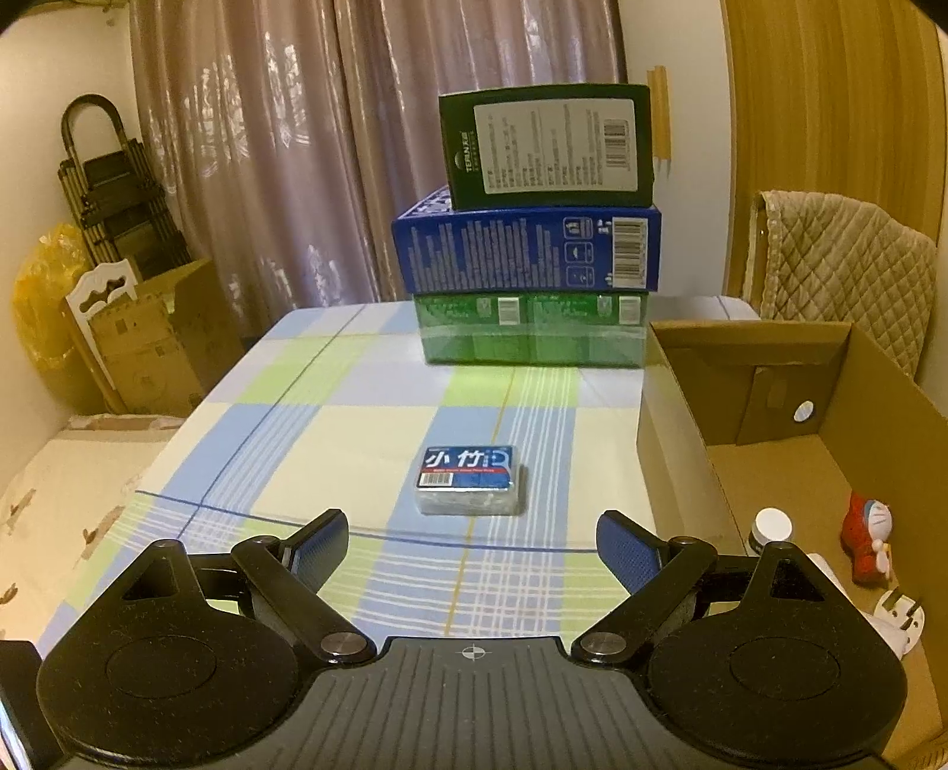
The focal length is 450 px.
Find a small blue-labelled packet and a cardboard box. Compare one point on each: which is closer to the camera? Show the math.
Small blue-labelled packet: pixel (459, 480), depth ≈ 34.6 cm
Cardboard box: pixel (169, 346), depth ≈ 97.9 cm
Compare the depths: 34.6 < 97.9
Closer to the camera: small blue-labelled packet
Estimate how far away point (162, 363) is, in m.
1.010
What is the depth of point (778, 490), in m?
0.316
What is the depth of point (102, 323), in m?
0.954
